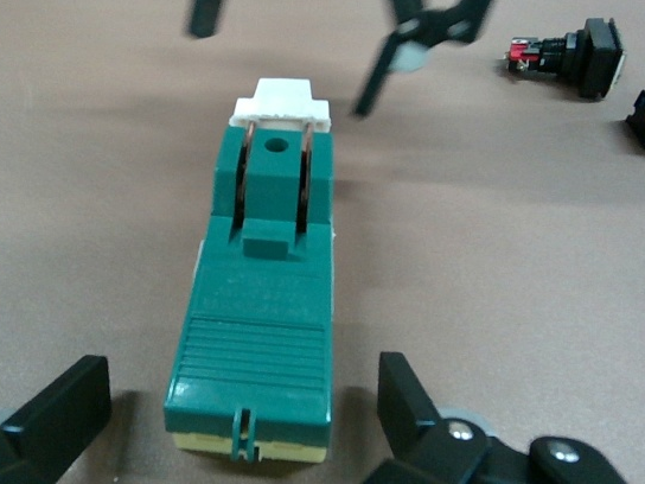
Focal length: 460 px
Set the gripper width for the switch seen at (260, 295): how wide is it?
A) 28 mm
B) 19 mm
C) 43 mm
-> C) 43 mm
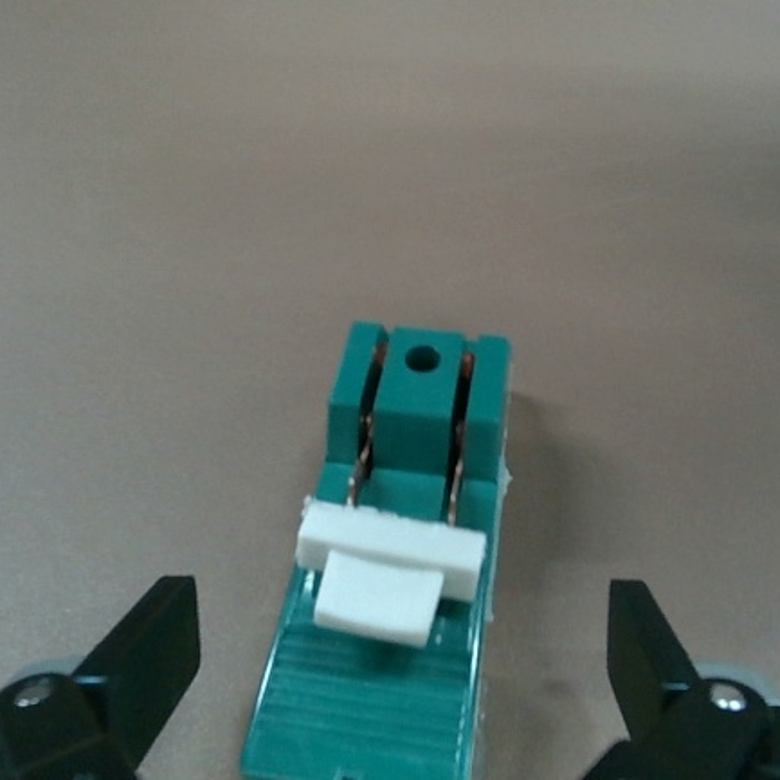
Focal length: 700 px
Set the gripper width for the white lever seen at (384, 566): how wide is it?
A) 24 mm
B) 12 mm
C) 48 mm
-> A) 24 mm
